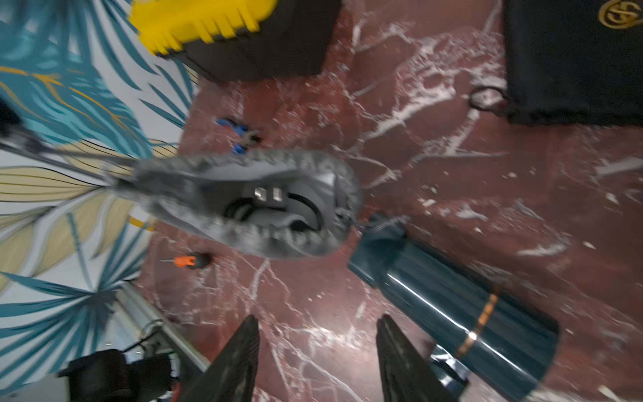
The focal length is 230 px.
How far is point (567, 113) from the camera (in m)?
0.199
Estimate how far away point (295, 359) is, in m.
0.301
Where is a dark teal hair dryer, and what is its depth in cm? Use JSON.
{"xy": [499, 337], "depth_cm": 15.6}
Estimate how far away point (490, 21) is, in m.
0.260
